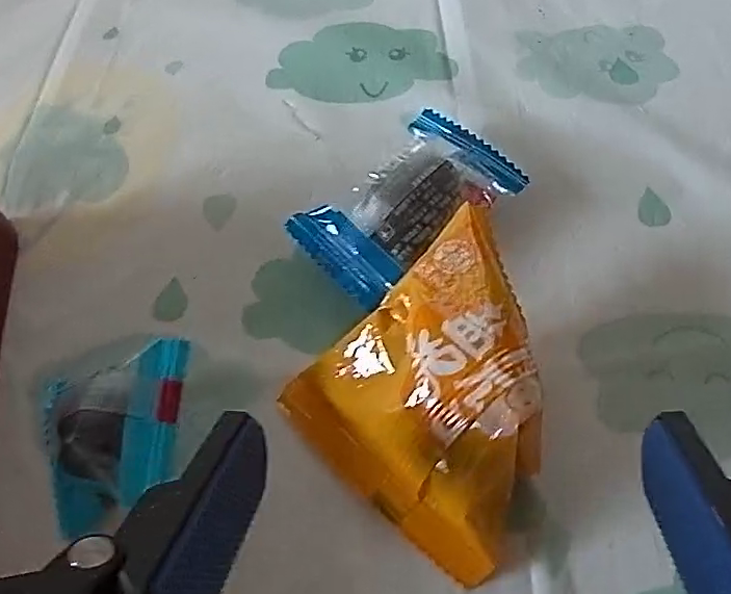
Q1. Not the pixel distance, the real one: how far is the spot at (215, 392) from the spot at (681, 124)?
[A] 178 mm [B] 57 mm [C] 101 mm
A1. A

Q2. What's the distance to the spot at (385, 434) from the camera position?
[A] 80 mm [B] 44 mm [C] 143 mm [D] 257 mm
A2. C

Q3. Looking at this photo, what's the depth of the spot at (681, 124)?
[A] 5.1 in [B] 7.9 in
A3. B

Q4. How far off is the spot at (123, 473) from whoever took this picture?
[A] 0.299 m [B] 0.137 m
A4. B

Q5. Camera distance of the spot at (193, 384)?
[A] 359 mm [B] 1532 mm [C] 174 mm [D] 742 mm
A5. C

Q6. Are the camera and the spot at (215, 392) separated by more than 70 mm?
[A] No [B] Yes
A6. B

